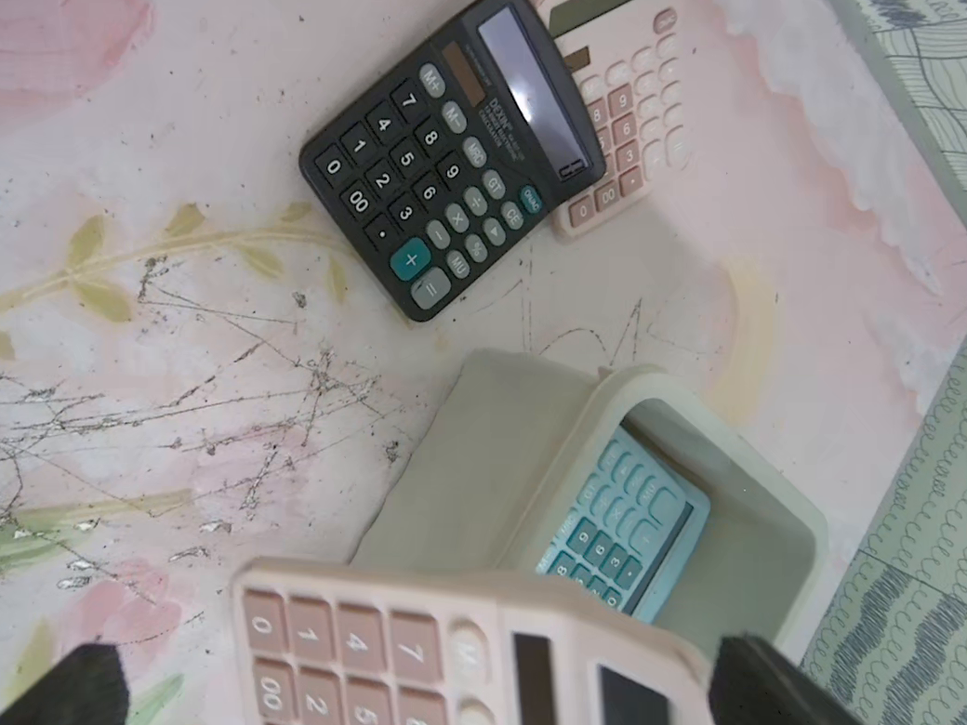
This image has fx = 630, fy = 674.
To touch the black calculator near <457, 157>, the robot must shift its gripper 2 cm right, 1 cm up and 29 cm forward.
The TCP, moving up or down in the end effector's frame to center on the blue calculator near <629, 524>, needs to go 18 cm down.
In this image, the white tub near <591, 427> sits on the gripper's right.
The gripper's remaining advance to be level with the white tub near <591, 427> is 15 cm.
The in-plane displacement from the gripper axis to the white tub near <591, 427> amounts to 7 cm right and 7 cm down.
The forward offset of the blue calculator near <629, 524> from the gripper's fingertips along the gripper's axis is 22 cm.
